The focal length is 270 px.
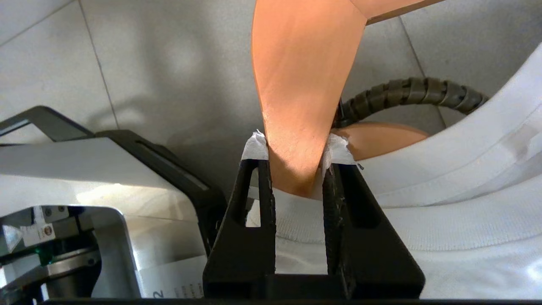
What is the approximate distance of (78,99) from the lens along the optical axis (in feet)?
2.270

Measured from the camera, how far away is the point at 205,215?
293 millimetres

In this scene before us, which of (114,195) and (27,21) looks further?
(27,21)

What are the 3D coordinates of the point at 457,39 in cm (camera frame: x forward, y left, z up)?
(41.2, -28.3, 17.0)

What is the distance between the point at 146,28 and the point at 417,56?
1.867 feet

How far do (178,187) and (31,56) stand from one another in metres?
0.775

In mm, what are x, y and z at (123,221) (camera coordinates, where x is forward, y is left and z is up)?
(319, 173, -82)

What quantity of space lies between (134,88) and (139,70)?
0.044m

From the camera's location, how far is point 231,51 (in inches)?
21.93

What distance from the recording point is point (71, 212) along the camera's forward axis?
38.4cm

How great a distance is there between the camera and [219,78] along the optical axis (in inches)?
22.30

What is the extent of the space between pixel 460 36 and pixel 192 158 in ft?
1.728

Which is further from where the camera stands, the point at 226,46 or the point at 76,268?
the point at 226,46

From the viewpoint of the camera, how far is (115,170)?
324 mm

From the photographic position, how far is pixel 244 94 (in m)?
0.548

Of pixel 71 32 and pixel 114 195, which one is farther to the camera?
pixel 71 32

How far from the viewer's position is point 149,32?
0.622 m
